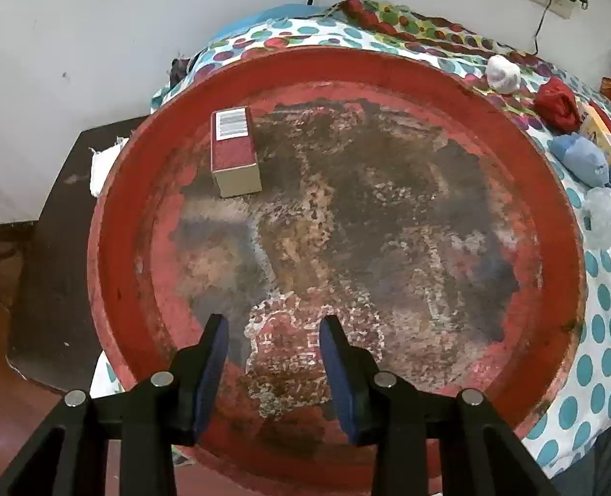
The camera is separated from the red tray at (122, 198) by 17.0 cm.
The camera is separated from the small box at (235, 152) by 17.9 cm.
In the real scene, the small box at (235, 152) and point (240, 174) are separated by 1.5 cm, point to point.
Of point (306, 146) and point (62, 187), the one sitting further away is point (62, 187).
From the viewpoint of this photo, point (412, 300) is 16.6 cm away.
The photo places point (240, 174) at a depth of 18.0 cm.
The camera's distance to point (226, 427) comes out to 12.8 cm.
